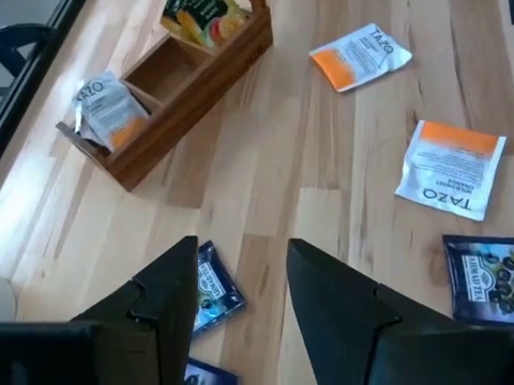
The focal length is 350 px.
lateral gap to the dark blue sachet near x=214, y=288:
left 0.013 m
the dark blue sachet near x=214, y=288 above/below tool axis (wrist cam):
down 0.114 m
